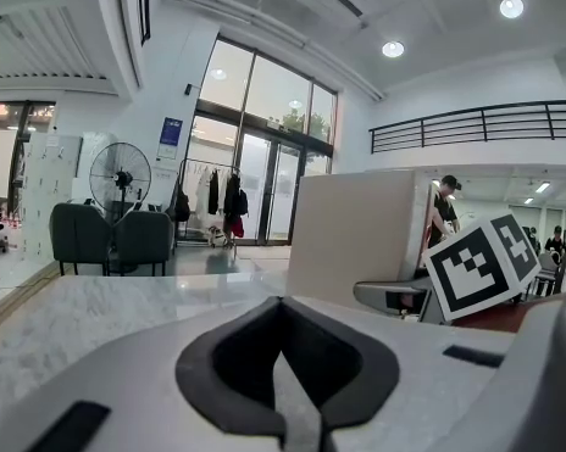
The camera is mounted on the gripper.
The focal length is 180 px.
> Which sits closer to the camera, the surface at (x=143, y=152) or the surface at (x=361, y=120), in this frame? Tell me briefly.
The surface at (x=143, y=152), by the look of it.
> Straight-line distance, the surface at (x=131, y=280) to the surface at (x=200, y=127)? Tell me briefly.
Around 3.37 m.
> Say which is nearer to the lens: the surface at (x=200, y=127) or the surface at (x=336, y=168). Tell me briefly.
I'd say the surface at (x=200, y=127).
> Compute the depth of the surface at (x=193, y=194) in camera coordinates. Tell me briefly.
About 2.94 m from the camera.
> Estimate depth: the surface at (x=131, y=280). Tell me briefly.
Around 0.40 m.
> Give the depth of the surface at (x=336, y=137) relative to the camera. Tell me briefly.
Somewhere near 4.56 m.
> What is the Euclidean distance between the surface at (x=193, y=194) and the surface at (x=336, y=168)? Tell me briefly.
Just about 3.51 m.
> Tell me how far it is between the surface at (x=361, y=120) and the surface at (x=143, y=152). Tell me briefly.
About 5.54 m.
